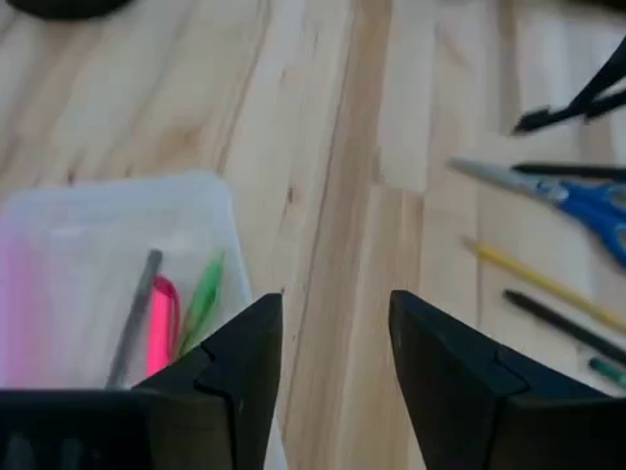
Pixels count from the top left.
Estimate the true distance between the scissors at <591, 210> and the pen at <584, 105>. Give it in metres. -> 0.095
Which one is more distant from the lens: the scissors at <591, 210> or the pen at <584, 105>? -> scissors
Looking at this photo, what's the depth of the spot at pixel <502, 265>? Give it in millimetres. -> 320
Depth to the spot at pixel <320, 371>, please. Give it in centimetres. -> 26.5
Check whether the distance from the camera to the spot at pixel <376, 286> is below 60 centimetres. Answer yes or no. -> yes
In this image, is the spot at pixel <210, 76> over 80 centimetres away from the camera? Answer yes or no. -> no
